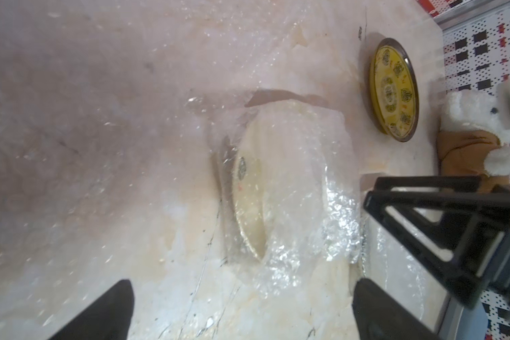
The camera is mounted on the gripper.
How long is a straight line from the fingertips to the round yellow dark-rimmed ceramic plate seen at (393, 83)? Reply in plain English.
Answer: The fingertips are 16.3 in from the round yellow dark-rimmed ceramic plate.
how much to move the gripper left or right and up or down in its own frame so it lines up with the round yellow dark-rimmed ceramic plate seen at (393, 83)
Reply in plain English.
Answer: Aligning the claw with the round yellow dark-rimmed ceramic plate seen at (393, 83) in the tool frame takes 9.8 in right and 1.1 in up.
